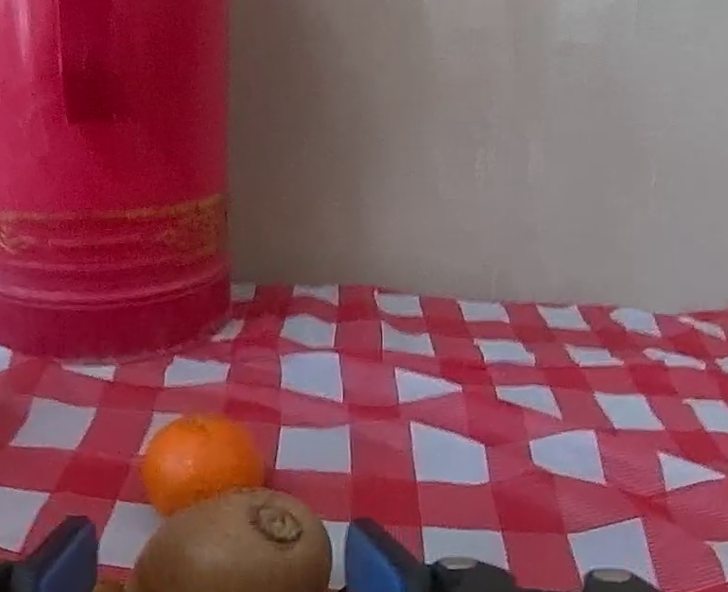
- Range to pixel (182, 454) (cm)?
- Around 21.9 centimetres
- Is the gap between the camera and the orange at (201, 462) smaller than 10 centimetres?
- No
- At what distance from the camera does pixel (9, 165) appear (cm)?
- Around 30.4 centimetres
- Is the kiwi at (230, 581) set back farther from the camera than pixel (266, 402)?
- No
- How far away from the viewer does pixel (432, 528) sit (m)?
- Around 0.240 metres
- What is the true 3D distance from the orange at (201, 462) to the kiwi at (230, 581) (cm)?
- Around 7.7 centimetres
